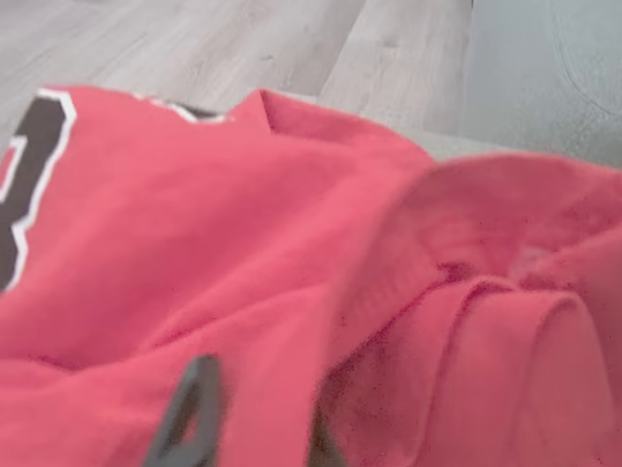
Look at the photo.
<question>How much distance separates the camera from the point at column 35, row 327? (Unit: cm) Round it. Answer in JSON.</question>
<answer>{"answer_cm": 10}</answer>
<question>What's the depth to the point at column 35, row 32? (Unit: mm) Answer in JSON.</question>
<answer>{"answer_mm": 1340}</answer>
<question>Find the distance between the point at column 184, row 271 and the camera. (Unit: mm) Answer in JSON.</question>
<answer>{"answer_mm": 101}</answer>
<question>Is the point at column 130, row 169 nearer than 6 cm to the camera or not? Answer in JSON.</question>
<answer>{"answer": false}</answer>
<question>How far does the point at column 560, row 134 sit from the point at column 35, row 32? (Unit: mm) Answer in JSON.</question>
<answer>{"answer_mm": 1260}</answer>
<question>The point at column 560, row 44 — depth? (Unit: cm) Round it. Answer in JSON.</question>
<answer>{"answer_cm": 58}</answer>
